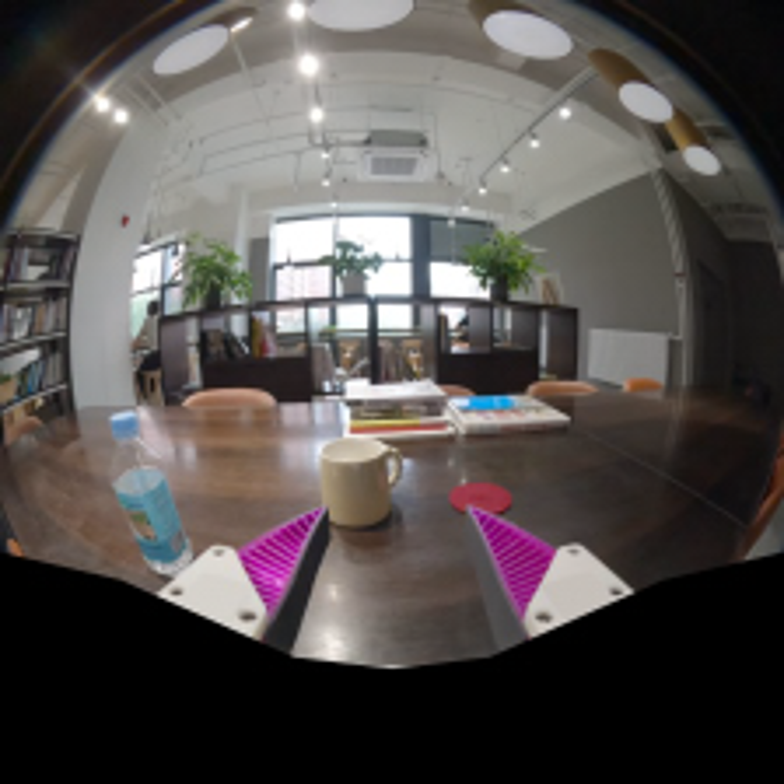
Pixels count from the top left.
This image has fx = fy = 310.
(1) How wide is the cream mug where the fingers would close on it? Answer in inches. Return JSON.
Solution: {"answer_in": 3}
(2) Which is closer: the cream mug, the dark wooden table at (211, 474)? Return JSON.
Solution: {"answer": "cream mug"}
(3) In three-dimensional space, how far apart are the cream mug at (362, 481) and the dark wooden table? Answer in inches. Return JSON.
Solution: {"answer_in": 12}
